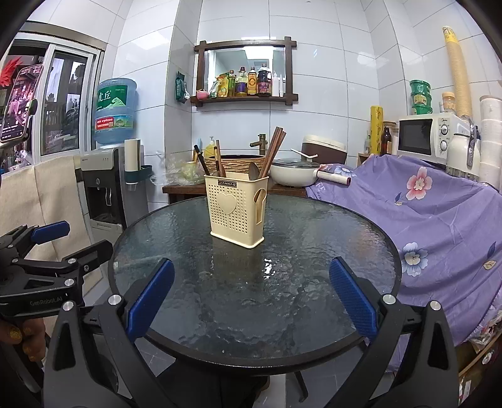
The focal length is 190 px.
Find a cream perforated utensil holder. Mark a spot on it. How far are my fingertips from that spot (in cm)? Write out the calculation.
Where the fingertips would meet: at (252, 255), depth ≈ 12.9 cm
Cream perforated utensil holder: at (236, 200), depth ≈ 41.1 cm
Forward = object depth − fingertip depth = 41.1 − 12.9 = 28.2 cm
Right of the fingertips ≈ -3.2 cm
Down from the fingertips ≈ -4.1 cm
Distance = √(forward² + right² + down²) = √(28.2² + (-3.2)² + (-4.1)²) = 28.7 cm
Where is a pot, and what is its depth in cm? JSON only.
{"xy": [286, 172], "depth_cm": 95.7}
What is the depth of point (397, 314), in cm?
5.4
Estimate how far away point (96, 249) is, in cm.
11.5
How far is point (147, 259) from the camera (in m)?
0.369
